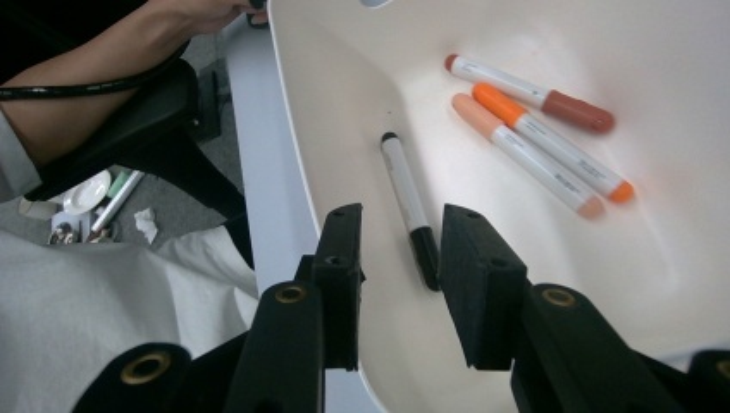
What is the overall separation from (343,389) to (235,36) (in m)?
0.392

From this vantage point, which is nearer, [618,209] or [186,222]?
[618,209]

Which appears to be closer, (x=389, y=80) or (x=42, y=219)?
(x=389, y=80)

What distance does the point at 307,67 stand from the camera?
22.7 centimetres

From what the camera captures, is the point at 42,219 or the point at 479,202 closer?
the point at 479,202

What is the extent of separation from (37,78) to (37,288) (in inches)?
8.10

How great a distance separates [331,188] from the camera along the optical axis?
0.625 ft

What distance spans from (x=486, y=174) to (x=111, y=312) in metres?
0.366

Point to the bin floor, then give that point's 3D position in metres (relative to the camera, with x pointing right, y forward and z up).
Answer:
[672, 258], at (0.186, 0.225, -0.032)

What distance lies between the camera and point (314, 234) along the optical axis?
328mm

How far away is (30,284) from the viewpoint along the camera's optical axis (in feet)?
1.085

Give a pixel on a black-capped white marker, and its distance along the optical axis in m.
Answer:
(407, 195), 0.274 m

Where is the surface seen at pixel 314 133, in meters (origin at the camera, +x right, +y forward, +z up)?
(-0.027, 0.199, 0.039)

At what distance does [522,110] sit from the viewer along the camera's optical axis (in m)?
0.270

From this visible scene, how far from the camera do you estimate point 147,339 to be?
0.369 m

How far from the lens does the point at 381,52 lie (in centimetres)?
29.1

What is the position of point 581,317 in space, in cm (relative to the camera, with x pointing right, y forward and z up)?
(3.7, 6.4, -1.9)

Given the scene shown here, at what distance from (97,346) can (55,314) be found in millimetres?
46

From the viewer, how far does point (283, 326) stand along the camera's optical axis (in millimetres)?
61
